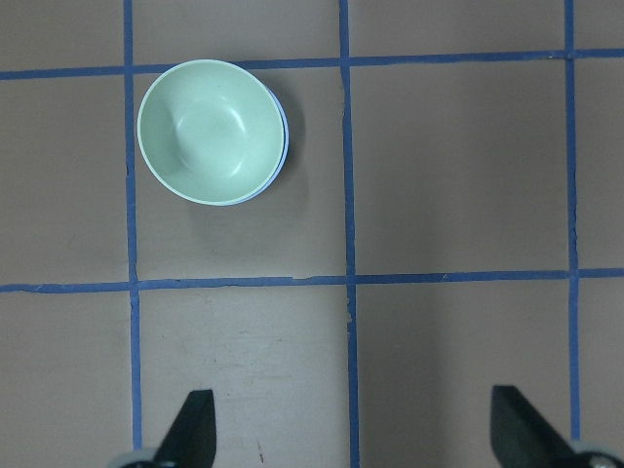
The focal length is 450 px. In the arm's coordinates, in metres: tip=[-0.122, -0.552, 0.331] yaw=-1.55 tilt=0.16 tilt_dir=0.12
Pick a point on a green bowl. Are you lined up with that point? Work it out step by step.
Green bowl: at (211, 127)
Where the gripper would land: (334, 302)
Error right in the image ≈ -0.130 m
Error up in the image ≈ 0.194 m
Image right, in the arm's axes = (cos(yaw), sin(yaw)) = (cos(-1.55), sin(-1.55)) = (0.021, -1.000)
Image up, in the arm's axes = (-sin(yaw), cos(yaw)) = (1.000, 0.021)
Move = error right · image right + error up · image up = -0.130 · (0.021, -1.000) + 0.194 · (1.000, 0.021) = (0.191, 0.134) m
New position = tip + move = (-0.122, -0.552) + (0.191, 0.134) = (0.069, -0.418) m
Length of the move = √(0.191² + 0.134²) = 0.233 m
Lined up (within 0.02 m)? 0.233 ≥ 0.02, so no
